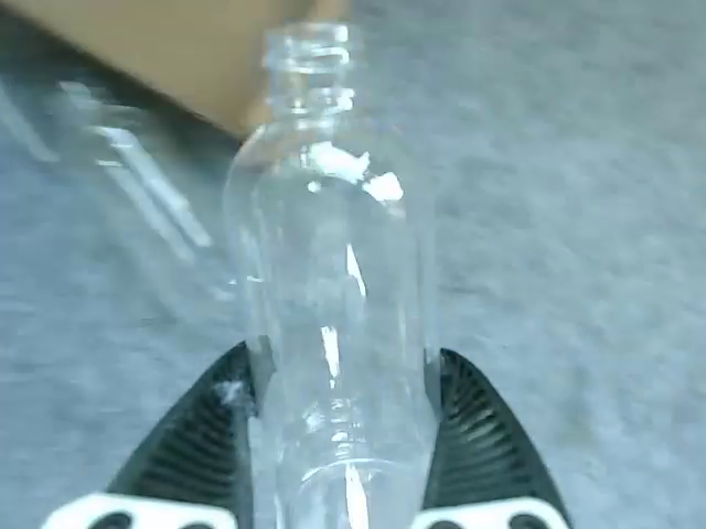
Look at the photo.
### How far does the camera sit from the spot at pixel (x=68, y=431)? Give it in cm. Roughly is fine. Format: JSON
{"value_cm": 23}

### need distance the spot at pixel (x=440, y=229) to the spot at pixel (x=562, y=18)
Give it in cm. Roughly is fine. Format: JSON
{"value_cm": 12}

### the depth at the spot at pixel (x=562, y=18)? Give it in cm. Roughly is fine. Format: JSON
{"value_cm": 25}

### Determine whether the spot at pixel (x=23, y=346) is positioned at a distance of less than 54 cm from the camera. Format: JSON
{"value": true}

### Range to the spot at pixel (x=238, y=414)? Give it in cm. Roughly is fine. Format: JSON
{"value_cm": 10}

